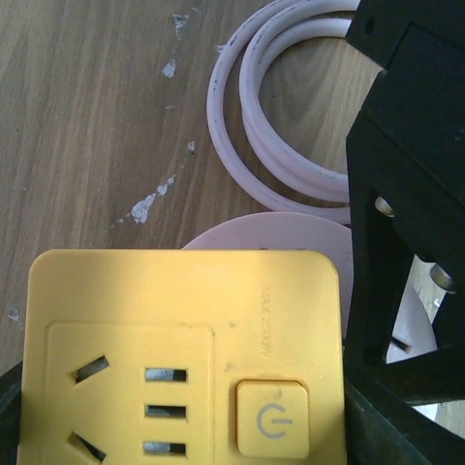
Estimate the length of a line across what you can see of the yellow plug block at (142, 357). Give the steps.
Physical span ≈ 5.8 cm
Opposite edges: (24, 357), (341, 357)
Span in the image = 341 - 24 = 317 px
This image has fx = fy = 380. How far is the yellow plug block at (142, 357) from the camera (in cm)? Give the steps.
Distance from the camera = focal length × physical span / span in the image = 380 × 5.8 / 317 = 7.0 cm
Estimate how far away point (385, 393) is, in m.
0.067
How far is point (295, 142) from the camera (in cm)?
16.6
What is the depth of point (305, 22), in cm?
17.2
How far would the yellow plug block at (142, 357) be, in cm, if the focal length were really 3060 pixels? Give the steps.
Distance from the camera = focal length × physical span / span in the image = 3060 × 5.8 / 317 = 56.0 cm
